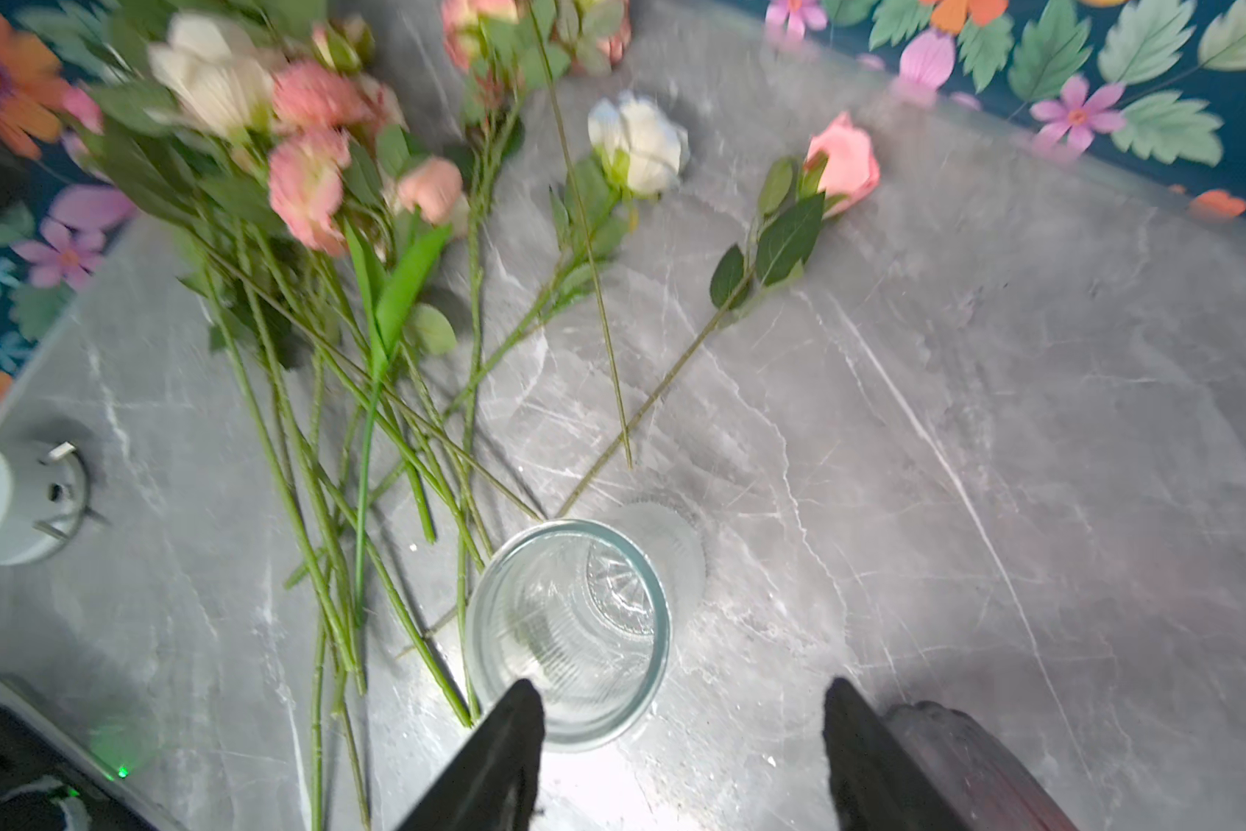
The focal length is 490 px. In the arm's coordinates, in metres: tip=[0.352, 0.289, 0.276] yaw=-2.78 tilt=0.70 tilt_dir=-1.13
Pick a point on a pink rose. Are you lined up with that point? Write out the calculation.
Pink rose: at (851, 168)
Where the gripper would land if it went straight down: (690, 598)
Gap right in the picture ≈ 0.115 m
Gap up in the picture ≈ 0.282 m
Picture right, in the arm's axes = (cos(yaw), sin(yaw)) = (cos(-2.78), sin(-2.78)) = (-0.935, -0.354)
Picture up, in the arm's axes = (-sin(yaw), cos(yaw)) = (0.354, -0.935)
Move = gap right × picture right + gap up × picture up = 0.115 × (-0.935, -0.354) + 0.282 × (0.354, -0.935) = (-0.008, -0.304) m
New position = tip + move = (0.352, 0.289) + (-0.008, -0.304) = (0.344, -0.015) m
Distance to move = √((-0.008)² + (-0.304)²) = 0.304 m
Lined up (within 0.02 m)? 0.304 ≥ 0.02, so no
